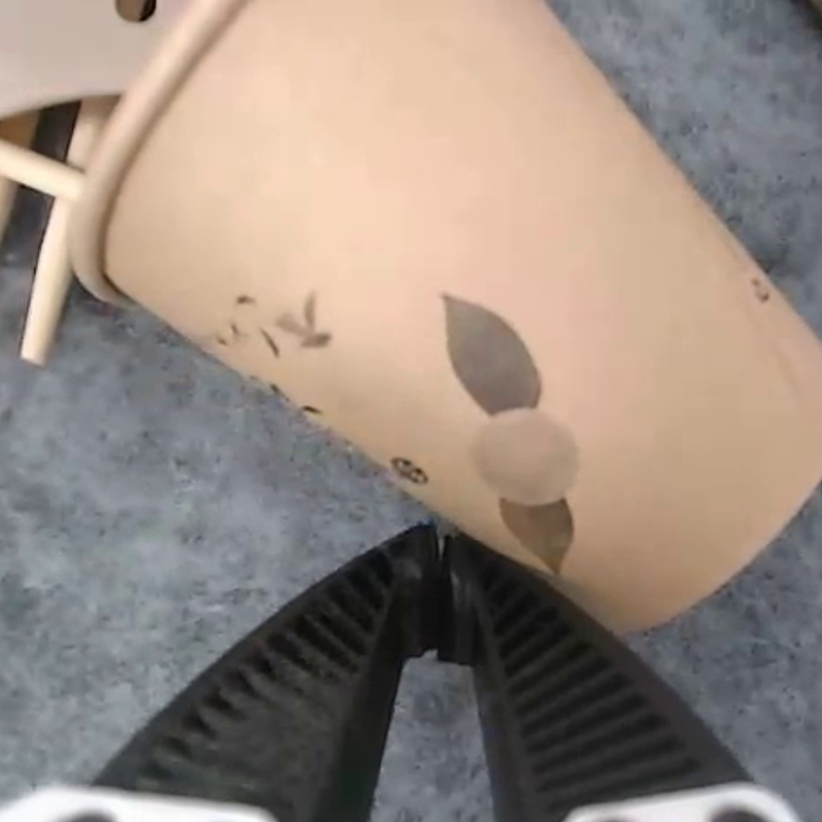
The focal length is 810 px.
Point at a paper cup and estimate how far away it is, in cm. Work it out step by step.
Pixel: (462, 282)
Edge pixels: (203, 54), (813, 488)
Size in the image = √((813 - 203)² + (488 - 54)²) = 749 px
True size ≈ 9.4 cm
Distance = focal length × true size / size in the image = 810 × 9.4 / 749 = 10.2 cm
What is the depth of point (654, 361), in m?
0.10
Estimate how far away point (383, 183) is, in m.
0.09
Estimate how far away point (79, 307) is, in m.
0.14
